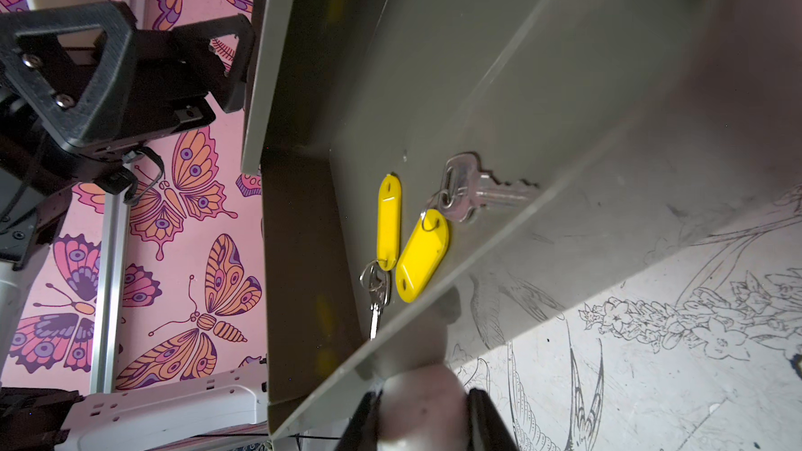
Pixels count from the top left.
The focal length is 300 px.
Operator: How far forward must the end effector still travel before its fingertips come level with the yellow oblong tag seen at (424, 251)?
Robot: 2 in
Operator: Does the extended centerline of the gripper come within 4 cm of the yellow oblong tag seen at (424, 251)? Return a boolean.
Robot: true
